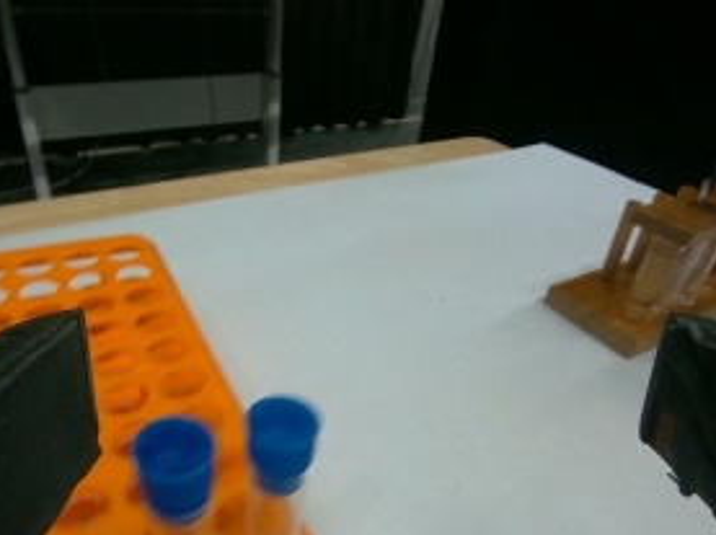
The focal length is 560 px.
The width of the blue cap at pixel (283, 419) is 14 mm.
